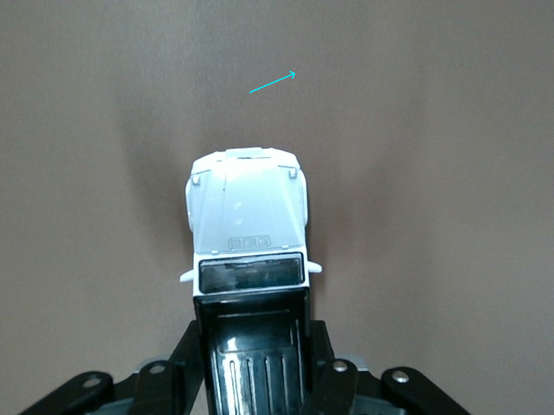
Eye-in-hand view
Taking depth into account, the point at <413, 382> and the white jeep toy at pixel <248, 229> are 77 millimetres apart.
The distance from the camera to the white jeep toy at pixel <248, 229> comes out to 133 millimetres.
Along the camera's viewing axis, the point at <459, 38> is 157 millimetres out.
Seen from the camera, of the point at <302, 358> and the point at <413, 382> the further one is the point at <302, 358>.
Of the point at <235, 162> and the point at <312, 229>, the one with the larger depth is the point at <312, 229>.
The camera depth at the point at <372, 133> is 163 millimetres.
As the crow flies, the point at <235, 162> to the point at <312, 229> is 57 millimetres.
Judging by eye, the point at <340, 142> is 162 millimetres from the camera.
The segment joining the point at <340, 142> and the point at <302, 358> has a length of 99 millimetres.
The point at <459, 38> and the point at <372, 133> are 59 millimetres apart.
